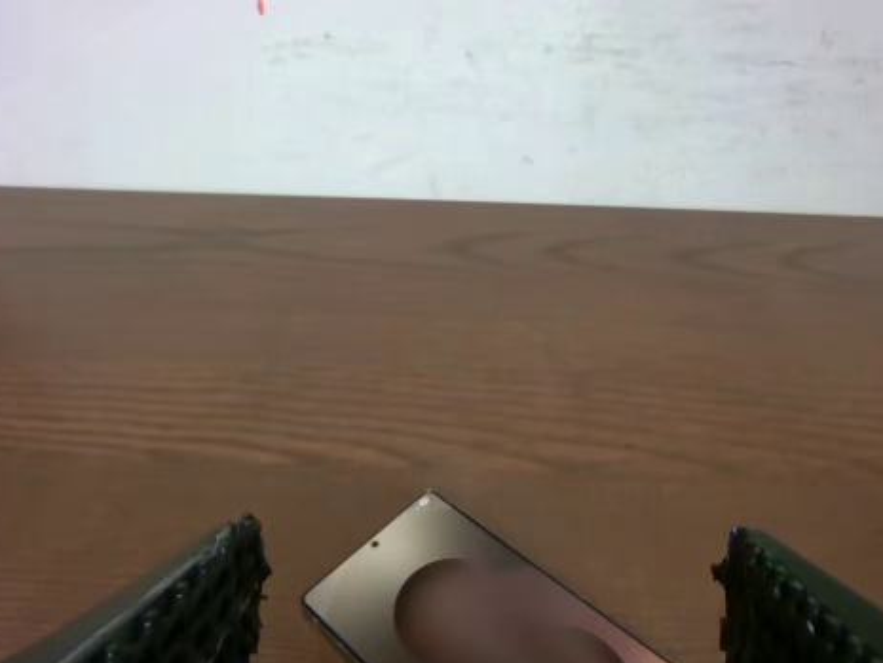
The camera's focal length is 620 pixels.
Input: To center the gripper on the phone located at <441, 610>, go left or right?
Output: left
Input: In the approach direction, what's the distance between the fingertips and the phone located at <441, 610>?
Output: 104 mm
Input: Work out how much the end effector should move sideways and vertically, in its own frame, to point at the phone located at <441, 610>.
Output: 26 mm left, 134 mm down
